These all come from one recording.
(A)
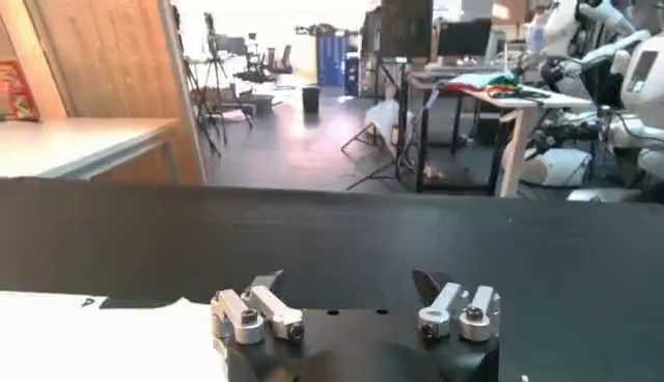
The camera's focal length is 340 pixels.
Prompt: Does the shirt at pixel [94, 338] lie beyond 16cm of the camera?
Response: yes

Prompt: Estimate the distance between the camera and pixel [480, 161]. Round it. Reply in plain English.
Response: From the viewpoint of this photo, pixel [480, 161] is 326cm away.

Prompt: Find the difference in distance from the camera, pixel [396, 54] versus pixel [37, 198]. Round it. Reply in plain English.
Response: Subtracting the depth of pixel [37, 198] from that of pixel [396, 54] gives 156cm.

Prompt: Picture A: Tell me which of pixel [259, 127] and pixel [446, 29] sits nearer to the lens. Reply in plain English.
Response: Between pixel [446, 29] and pixel [259, 127], the nearer to the camera turns out to be pixel [446, 29].

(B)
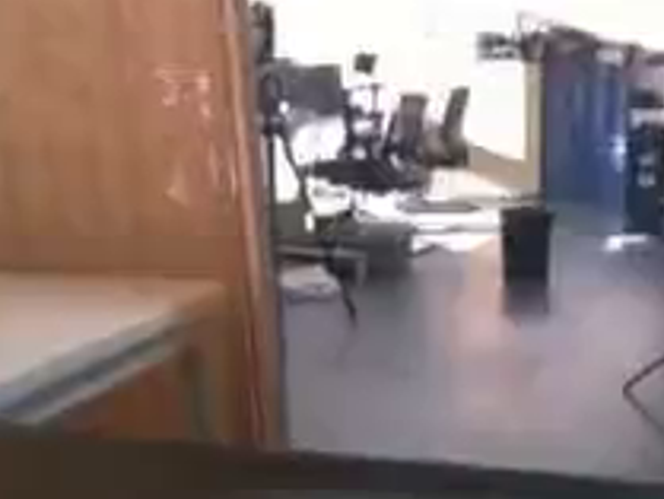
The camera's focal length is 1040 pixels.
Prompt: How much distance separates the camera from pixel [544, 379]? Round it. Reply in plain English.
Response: From the viewpoint of this photo, pixel [544, 379] is 375cm away.

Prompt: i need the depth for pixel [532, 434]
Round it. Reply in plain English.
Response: Judging by eye, pixel [532, 434] is 317cm from the camera.

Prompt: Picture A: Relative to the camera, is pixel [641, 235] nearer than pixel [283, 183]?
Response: yes

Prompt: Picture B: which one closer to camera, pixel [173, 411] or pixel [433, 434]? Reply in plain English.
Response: For pixel [173, 411] versus pixel [433, 434], closer to the camera is pixel [173, 411].

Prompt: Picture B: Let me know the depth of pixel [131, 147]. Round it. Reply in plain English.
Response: The distance between the lens and pixel [131, 147] is 168cm.

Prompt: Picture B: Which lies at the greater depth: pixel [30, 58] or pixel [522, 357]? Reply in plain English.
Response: Depth comparison of pixel [30, 58] and pixel [522, 357]: the farther is pixel [522, 357].

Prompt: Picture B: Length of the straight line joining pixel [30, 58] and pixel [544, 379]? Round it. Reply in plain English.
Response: From pixel [30, 58] to pixel [544, 379] it is 254cm.

